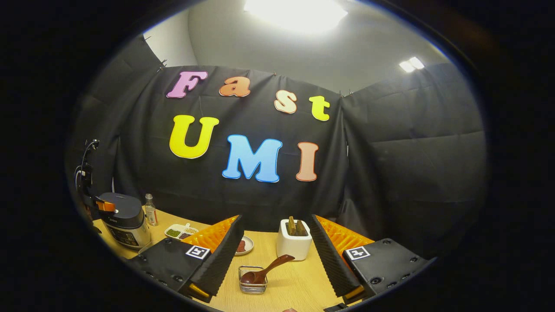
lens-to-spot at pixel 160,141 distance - 669 mm
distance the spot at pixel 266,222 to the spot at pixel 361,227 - 651 mm
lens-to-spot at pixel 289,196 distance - 875 mm
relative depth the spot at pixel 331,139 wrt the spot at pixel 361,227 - 336 mm
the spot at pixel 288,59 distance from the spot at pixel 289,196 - 1845 mm
